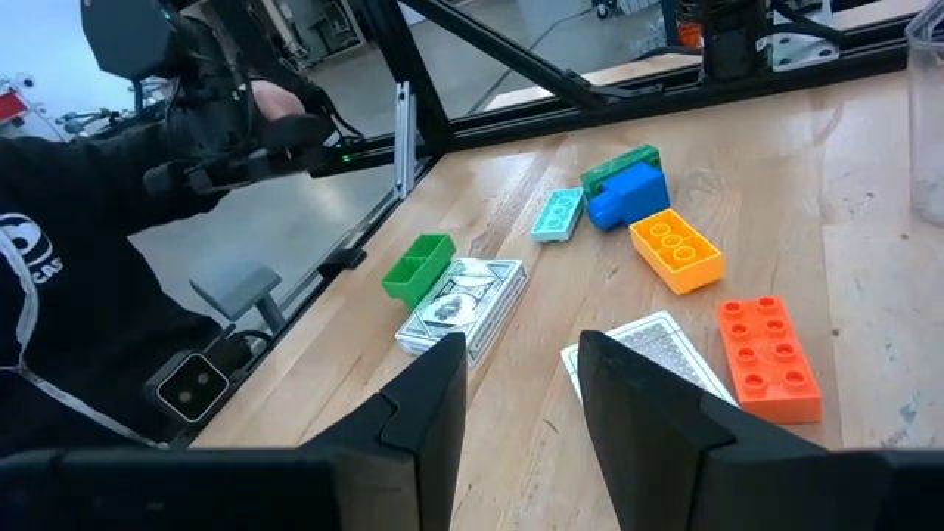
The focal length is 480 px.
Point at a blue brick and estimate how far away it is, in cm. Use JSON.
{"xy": [630, 198], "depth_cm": 36.3}
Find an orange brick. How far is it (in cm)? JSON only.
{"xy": [772, 375], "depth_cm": 21.6}
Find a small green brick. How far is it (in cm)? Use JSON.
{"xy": [643, 154], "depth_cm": 39.1}
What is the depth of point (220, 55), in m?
0.358
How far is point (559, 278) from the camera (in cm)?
36.0
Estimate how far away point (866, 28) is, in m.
0.431
